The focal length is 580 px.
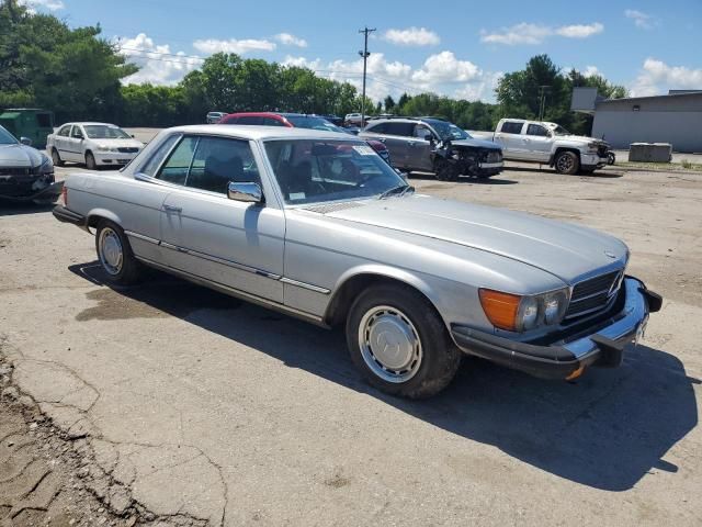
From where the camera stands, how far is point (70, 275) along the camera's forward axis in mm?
6047

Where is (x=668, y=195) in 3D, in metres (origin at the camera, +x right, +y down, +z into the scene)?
(8.21, -1.75, 14.98)

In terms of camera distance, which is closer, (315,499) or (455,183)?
(315,499)

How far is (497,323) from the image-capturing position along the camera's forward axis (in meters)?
3.07

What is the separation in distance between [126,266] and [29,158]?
5.53 meters

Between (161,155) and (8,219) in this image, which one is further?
(8,219)

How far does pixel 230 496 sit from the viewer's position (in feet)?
8.73

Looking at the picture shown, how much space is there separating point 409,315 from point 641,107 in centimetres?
4579

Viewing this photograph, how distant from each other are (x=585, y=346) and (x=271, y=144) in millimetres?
2613

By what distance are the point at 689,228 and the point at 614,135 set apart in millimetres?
38493

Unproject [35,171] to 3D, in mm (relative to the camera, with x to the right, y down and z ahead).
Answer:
(-5230, -1519, 9602)

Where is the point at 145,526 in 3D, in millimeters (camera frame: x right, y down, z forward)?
(-883, 1128, 2486)

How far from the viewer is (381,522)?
252 cm

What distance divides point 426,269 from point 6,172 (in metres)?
8.53

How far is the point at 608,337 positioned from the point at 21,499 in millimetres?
3067

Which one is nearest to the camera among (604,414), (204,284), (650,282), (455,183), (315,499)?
(315,499)

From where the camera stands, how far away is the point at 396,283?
3445mm

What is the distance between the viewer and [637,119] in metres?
42.7

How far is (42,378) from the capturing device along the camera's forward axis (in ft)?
12.3

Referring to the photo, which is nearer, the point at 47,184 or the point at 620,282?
the point at 620,282

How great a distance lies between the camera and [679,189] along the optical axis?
1673 centimetres

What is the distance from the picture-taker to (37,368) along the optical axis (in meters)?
3.89

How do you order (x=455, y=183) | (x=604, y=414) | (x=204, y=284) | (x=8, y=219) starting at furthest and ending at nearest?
(x=455, y=183) → (x=8, y=219) → (x=204, y=284) → (x=604, y=414)
